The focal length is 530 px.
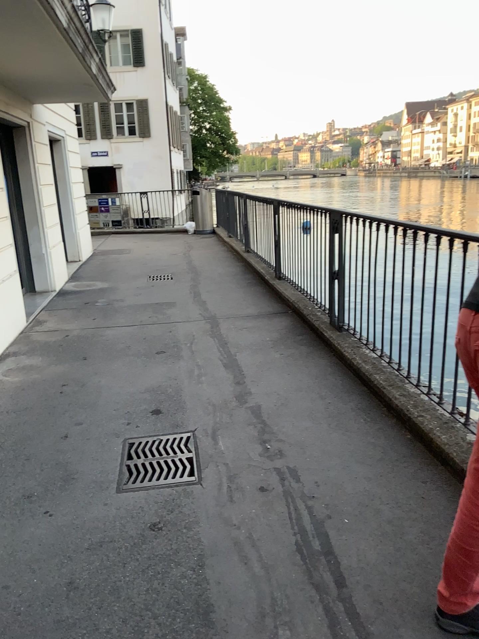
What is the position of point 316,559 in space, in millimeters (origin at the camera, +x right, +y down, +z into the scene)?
(297, 938, 2062)

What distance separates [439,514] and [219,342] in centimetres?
270

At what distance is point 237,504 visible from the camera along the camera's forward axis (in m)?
2.44

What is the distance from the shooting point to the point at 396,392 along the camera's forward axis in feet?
10.5

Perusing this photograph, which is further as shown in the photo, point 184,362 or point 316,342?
point 316,342

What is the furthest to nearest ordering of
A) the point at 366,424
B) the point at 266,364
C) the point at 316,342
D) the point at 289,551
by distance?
the point at 316,342, the point at 266,364, the point at 366,424, the point at 289,551

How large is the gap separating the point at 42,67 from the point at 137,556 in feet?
13.7

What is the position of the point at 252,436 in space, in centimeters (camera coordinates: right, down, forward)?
(7, 69, 306)

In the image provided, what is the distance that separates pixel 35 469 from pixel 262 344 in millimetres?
2291

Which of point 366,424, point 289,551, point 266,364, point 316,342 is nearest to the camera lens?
point 289,551

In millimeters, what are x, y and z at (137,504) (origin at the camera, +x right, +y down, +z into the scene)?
(-482, 871, 2477)

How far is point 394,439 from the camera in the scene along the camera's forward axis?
2.95 m

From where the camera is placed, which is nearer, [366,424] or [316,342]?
[366,424]

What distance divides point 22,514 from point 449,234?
2.47m

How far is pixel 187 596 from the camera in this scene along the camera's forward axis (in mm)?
1906

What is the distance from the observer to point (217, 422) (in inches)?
128

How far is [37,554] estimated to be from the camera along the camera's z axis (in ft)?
7.11

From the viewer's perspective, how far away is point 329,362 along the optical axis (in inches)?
166

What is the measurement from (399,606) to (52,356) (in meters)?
3.50

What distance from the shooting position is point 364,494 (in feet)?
8.07

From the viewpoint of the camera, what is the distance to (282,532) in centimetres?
223

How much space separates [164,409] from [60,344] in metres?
1.82
